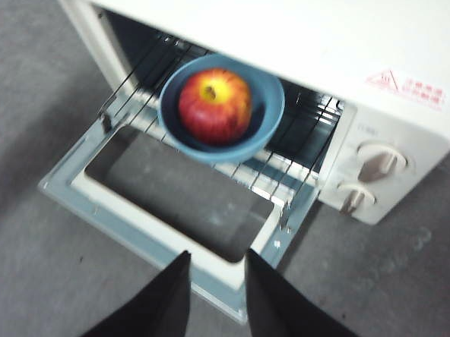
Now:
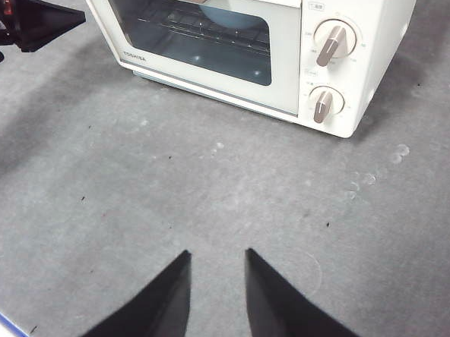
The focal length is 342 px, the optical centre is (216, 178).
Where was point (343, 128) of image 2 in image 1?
[369, 218]
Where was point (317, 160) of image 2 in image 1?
[334, 238]
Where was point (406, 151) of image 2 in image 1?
[428, 236]
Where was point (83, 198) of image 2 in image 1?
[81, 259]
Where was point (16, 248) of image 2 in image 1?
[10, 314]
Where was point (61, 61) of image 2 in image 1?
[52, 76]
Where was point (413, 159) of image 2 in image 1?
[434, 246]
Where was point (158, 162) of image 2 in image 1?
[163, 221]
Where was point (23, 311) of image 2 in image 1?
out of view
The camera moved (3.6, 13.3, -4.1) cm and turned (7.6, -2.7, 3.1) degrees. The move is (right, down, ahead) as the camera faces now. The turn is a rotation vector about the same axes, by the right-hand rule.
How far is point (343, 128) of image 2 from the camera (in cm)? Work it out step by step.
Same point in image 1: (369, 218)
Lens distortion: small
With the camera's turn undone = (369, 218) rotated by (-7.6, 2.7, -3.1) degrees = (396, 257)
Shift in y = 257 - 128 = 129 px
Pixels from centre = 257 - 178 = 79 px
Depth = (focal length * move down - pixels from centre * move ahead) / shift = (342 * 13.3 - 79 * (-4.1)) / 129 = (4548.6 - (-323.9)) / 129 = 4872.5 / 129 = 37.8 cm
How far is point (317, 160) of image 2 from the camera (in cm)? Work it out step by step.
Same point in image 1: (334, 238)
Lens distortion: small
With the camera's turn undone = (334, 238) rotated by (-7.6, 2.7, -3.1) degrees = (361, 280)
Shift in y = 280 - 160 = 120 px
Pixels from centre = 280 - 178 = 102 px
Depth = (focal length * move down - pixels from centre * move ahead) / shift = (342 * 13.3 - 102 * (-4.1)) / 120 = (4548.6 - (-418.2)) / 120 = 4966.8 / 120 = 41.4 cm
